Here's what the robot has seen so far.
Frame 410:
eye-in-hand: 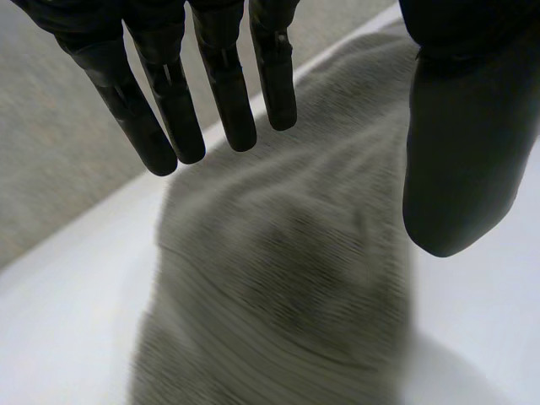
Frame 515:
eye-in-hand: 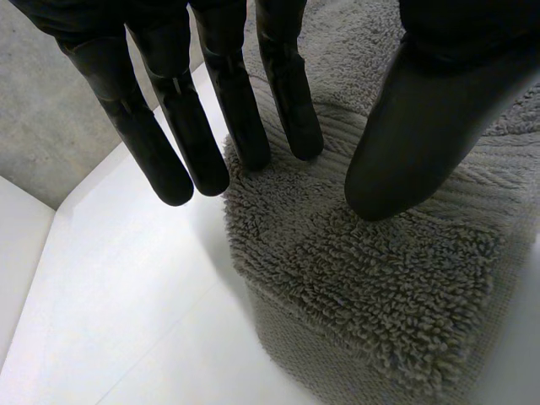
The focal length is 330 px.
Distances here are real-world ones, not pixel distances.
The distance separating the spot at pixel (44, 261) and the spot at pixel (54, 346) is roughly 215 mm.
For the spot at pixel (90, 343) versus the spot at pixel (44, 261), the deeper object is the spot at pixel (44, 261).
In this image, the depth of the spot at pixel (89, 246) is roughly 343 mm.
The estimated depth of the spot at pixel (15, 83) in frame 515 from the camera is 524 mm.
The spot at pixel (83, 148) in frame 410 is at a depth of 601 mm.
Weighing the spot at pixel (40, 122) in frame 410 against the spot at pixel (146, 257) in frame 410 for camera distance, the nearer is the spot at pixel (146, 257) in frame 410.
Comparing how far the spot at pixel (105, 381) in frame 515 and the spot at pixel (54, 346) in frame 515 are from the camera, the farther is the spot at pixel (54, 346) in frame 515.
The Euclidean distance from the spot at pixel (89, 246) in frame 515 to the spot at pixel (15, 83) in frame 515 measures 369 mm.
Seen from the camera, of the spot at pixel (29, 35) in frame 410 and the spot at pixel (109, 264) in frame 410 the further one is the spot at pixel (29, 35) in frame 410.
